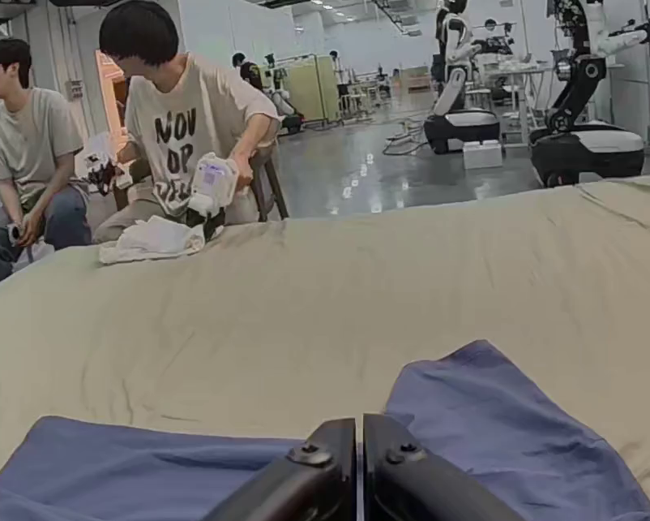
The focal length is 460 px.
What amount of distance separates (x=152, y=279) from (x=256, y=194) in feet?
1.98

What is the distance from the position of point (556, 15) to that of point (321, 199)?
6.988 ft

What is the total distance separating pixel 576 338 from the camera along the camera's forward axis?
51.1cm

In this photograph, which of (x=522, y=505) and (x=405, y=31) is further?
(x=405, y=31)

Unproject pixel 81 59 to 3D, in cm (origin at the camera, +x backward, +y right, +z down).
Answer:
(-693.4, -438.3, -341.7)

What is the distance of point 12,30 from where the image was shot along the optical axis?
6.13 m

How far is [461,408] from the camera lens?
17.93 inches

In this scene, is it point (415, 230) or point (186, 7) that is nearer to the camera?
point (415, 230)

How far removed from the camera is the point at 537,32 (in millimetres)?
4847

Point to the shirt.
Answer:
(134, 472)

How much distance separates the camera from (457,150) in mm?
3974

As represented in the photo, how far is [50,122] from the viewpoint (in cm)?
173.4

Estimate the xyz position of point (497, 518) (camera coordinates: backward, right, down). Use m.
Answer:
(-0.063, 0.026, 0.042)

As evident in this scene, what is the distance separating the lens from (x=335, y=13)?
6.95 metres

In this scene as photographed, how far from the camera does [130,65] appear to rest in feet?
4.14

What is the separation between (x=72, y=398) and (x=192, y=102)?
1110 mm

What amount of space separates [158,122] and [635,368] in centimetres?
153.3

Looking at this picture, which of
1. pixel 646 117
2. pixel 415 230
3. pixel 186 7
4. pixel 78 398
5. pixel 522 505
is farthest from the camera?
pixel 186 7
